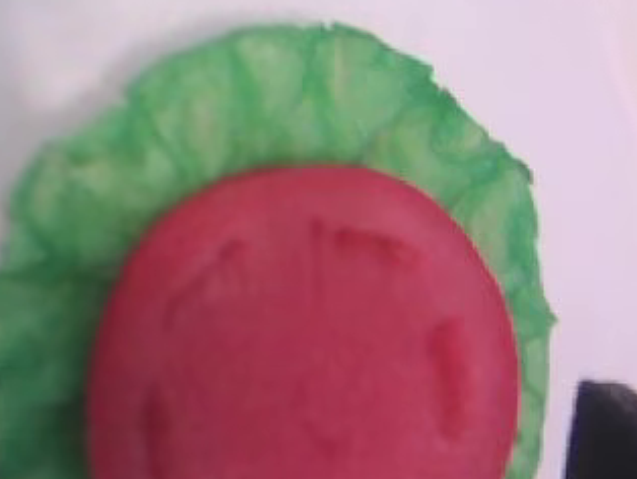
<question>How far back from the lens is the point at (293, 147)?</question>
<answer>16.9 cm.</answer>
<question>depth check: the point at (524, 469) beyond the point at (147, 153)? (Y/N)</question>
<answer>Y.</answer>
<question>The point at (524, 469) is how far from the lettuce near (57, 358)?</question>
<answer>9.8 cm.</answer>
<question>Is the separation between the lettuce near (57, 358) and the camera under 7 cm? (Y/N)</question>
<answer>N.</answer>
